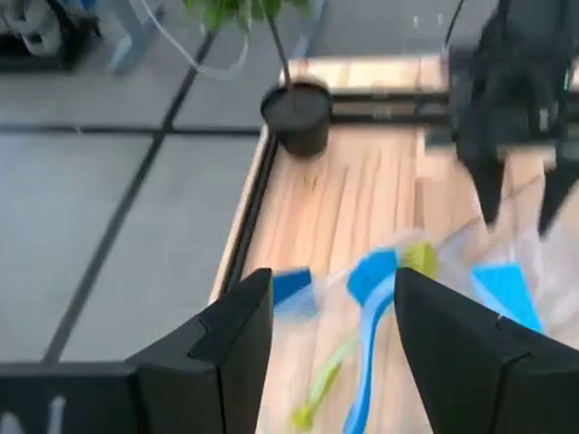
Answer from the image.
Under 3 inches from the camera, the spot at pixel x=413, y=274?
no

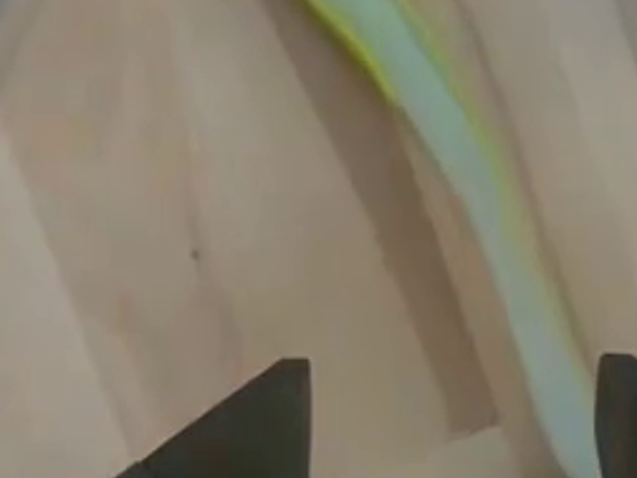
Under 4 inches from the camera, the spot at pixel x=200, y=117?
no

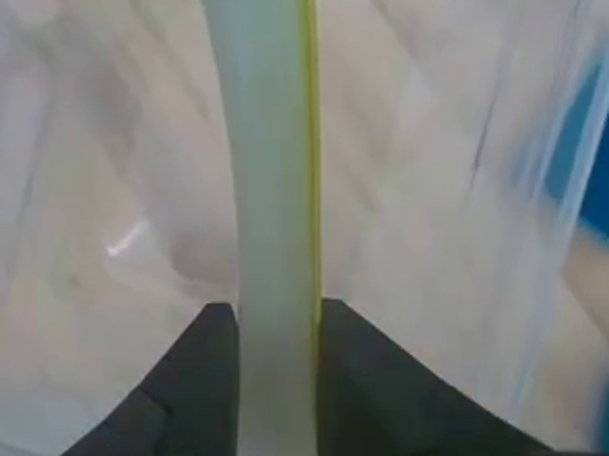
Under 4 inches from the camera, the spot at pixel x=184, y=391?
yes

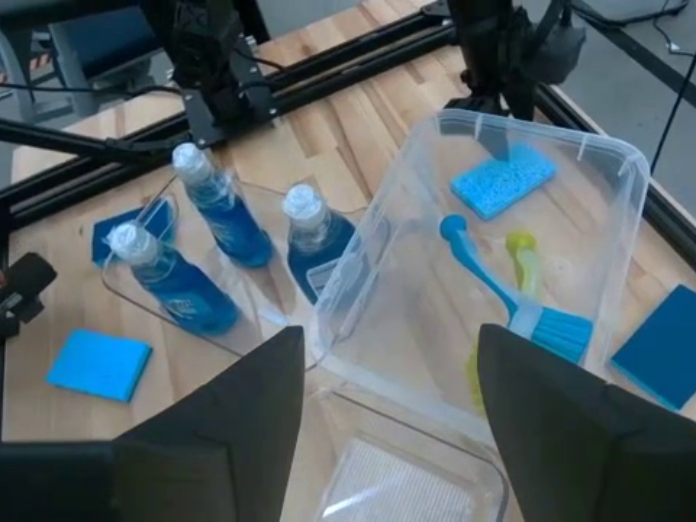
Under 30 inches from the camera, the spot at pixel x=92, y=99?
no

